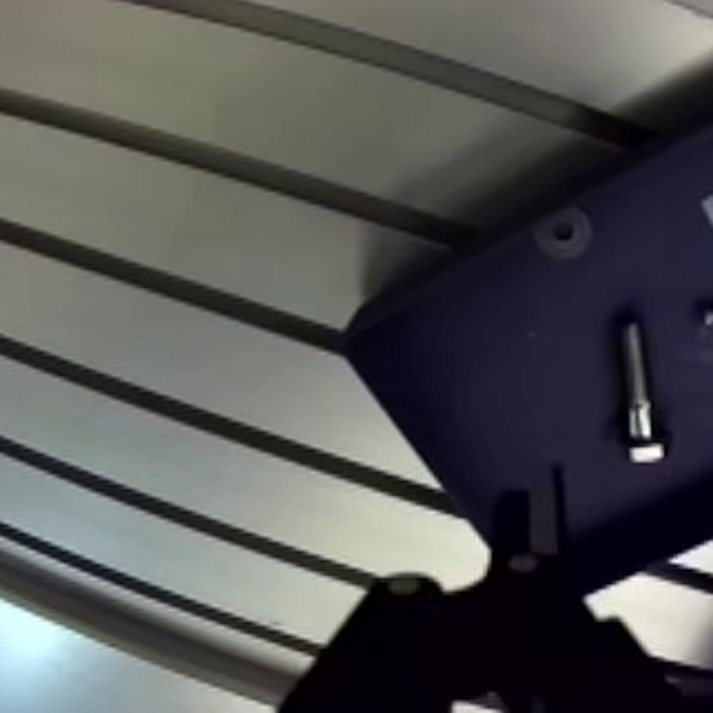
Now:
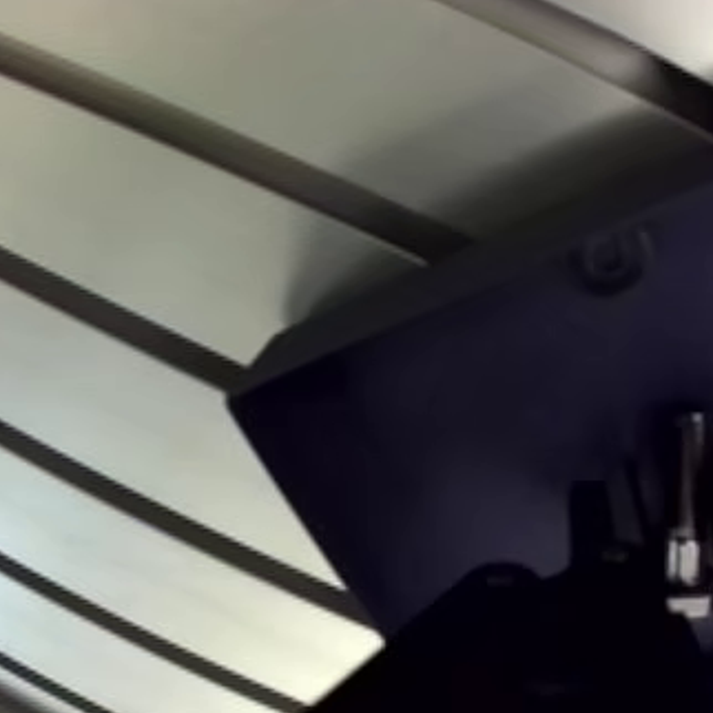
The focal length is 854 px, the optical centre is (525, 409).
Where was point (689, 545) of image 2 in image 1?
[643, 411]
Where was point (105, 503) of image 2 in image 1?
[237, 444]
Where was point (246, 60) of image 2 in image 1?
[322, 132]
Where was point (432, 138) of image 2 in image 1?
[446, 169]
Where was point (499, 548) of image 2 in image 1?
[519, 432]
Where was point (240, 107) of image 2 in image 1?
[320, 162]
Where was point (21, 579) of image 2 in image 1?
[167, 517]
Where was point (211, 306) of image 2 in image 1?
[311, 292]
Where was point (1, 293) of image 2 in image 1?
[154, 302]
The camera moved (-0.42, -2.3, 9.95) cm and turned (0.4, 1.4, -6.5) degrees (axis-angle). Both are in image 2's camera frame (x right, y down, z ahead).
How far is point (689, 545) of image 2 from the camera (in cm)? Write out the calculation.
Same point in image 1: (643, 411)
Lens distortion: small
With the camera's turn undone = (643, 411) rotated by (-0.4, -1.4, 6.5) degrees = (621, 429)
Shift in y = 429 - 545 = -116 px
Pixels from centre = 429 - 409 = 20 px
Depth = (focal length * move down - pixels from centre * move ahead) / shift = (854 * (-2.3) - 20 * 9.95) / (-116) = (-1964.2 - 199) / (-116) = -2163.2 / (-116) = 18.6 cm
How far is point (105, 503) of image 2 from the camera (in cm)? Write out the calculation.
Same point in image 1: (237, 444)
Lens distortion: too large to triangulate
Estimated depth ≈ 20.9 cm
